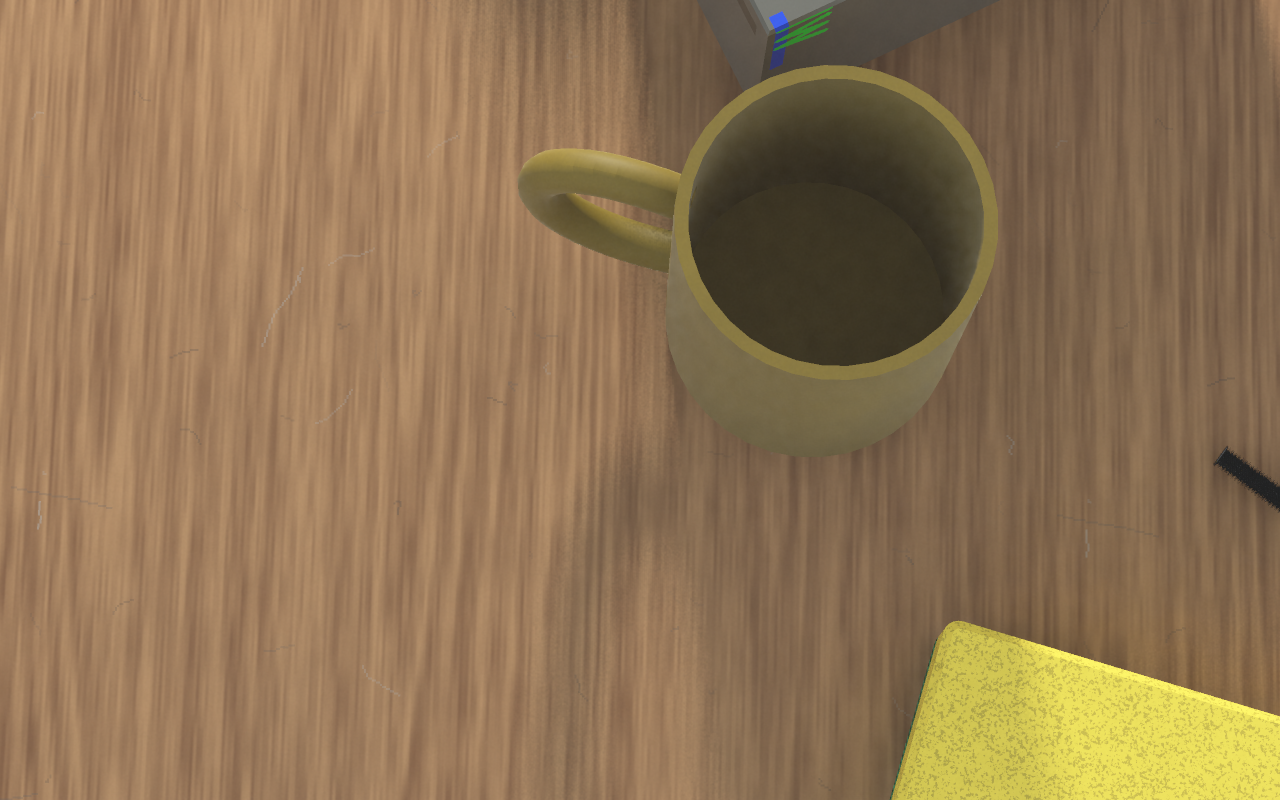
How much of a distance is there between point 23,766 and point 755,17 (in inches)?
9.43

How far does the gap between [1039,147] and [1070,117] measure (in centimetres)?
1.1

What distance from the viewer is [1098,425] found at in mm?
817

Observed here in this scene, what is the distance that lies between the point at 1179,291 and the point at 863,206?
78mm

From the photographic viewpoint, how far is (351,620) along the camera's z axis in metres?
0.805

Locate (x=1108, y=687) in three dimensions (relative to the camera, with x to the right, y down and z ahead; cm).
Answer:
(10.5, 6.5, 77.9)

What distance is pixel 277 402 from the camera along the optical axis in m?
0.815

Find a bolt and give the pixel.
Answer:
[1249,477]

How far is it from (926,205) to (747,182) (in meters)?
0.043

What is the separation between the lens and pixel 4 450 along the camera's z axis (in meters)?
0.812

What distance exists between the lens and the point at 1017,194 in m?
0.828

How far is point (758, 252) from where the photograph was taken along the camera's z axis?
82.0 centimetres

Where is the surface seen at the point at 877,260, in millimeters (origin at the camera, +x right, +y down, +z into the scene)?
(56, -33, 820)

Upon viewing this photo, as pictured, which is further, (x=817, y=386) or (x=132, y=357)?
(x=132, y=357)

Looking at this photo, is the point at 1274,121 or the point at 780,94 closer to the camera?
the point at 780,94

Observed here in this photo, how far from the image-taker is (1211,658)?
2.645ft

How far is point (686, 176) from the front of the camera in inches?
28.92

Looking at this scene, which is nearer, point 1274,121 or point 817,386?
point 817,386
